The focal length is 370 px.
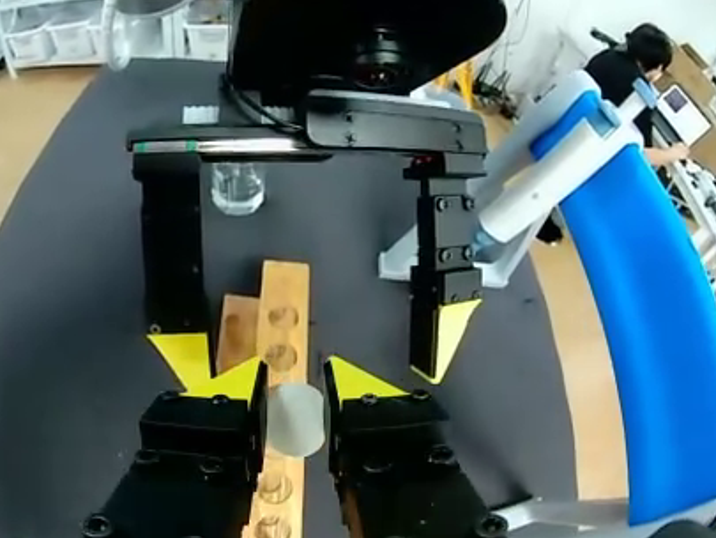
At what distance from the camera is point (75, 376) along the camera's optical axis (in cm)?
25.6

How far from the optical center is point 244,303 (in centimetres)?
33.1

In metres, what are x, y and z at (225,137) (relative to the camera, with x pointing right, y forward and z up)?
(-0.043, 0.111, 0.043)

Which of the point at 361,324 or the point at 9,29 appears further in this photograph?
the point at 9,29

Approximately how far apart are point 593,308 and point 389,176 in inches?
63.86

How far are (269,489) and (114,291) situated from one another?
0.243m

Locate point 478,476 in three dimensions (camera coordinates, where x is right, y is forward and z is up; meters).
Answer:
(0.125, 0.315, -0.205)

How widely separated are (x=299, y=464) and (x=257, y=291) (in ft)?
0.622

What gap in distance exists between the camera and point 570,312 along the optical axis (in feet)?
5.045

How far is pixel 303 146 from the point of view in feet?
0.405

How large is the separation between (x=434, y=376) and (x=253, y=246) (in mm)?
278

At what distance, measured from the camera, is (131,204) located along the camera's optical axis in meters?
0.361

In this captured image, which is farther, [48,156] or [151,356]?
[48,156]

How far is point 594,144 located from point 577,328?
5.364 ft

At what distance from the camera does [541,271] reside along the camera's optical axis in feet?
5.296

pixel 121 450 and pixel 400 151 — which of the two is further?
pixel 121 450

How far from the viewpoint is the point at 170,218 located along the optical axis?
108 mm

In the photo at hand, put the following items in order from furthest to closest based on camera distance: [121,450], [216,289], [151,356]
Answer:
[216,289] > [151,356] > [121,450]

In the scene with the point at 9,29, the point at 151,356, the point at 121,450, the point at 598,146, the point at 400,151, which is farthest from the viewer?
the point at 9,29

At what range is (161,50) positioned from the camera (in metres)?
1.534

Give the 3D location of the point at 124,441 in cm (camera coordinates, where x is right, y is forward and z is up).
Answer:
(-18.8, 24.7, -15.4)

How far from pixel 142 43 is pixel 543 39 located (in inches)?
100.85

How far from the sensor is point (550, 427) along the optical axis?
36.0 centimetres
